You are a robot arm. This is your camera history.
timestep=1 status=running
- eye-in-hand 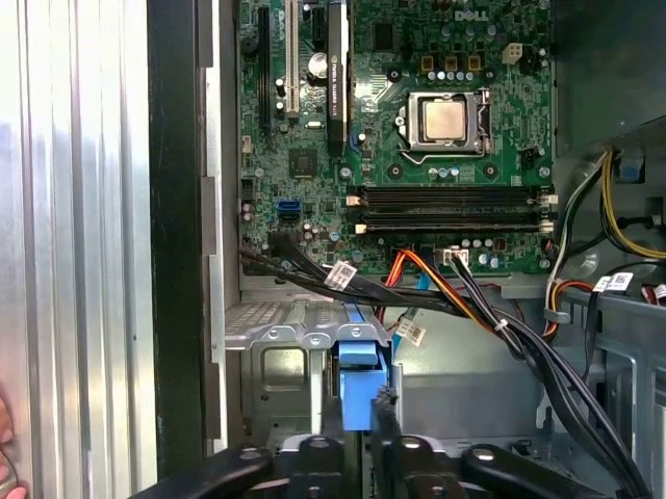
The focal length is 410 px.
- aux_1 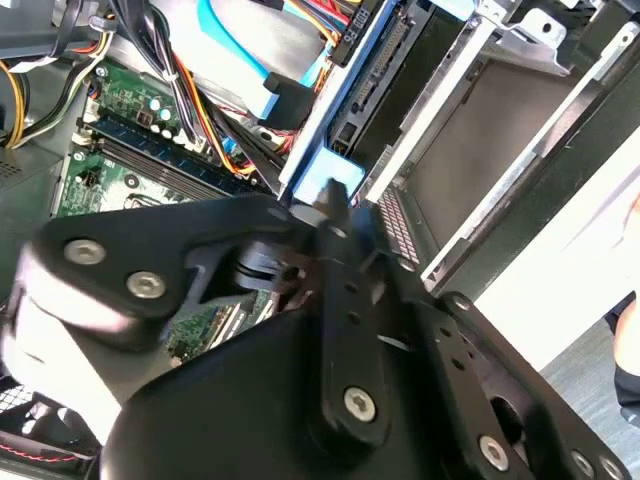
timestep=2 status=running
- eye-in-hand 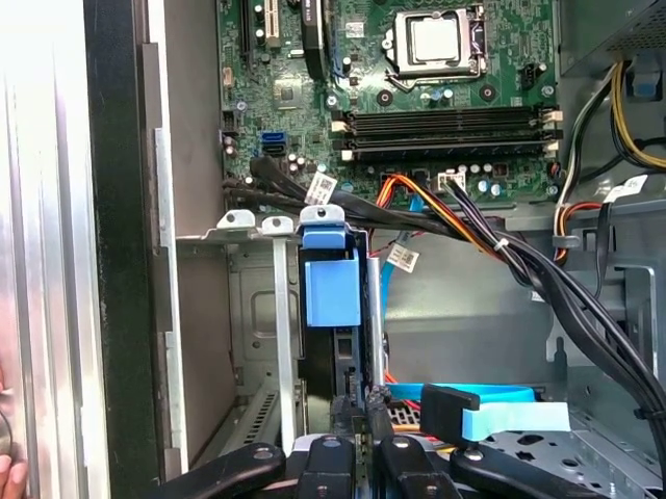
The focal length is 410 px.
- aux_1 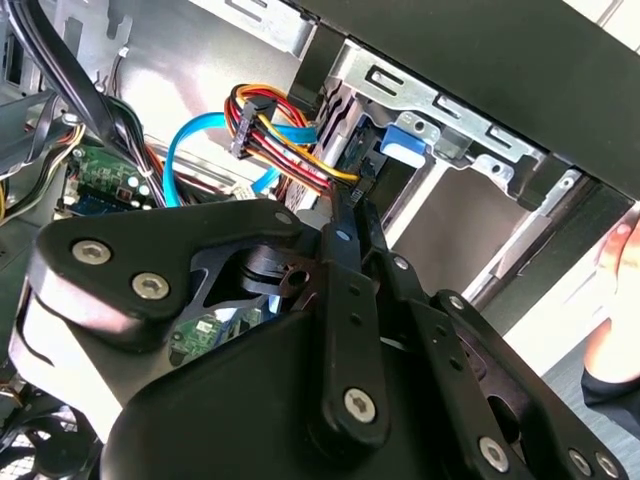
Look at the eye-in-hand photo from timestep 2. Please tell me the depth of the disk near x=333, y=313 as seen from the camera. roughly 16.3 cm
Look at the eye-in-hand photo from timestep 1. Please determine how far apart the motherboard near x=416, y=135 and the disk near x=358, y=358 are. roughly 20.2 cm
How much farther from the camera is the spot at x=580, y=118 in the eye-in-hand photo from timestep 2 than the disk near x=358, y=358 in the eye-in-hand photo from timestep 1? 11.3 cm
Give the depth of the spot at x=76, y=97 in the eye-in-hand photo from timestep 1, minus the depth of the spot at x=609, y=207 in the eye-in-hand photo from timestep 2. 9.2 cm
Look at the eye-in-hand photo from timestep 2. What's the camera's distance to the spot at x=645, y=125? roughly 30.8 cm
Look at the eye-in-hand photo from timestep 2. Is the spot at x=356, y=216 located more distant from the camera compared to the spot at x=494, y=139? no
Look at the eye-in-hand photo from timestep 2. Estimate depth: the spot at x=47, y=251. roughly 32.5 cm
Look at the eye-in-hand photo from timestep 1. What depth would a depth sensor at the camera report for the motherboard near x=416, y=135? roughly 31.8 cm
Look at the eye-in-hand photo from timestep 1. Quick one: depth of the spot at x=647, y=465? roughly 23.2 cm
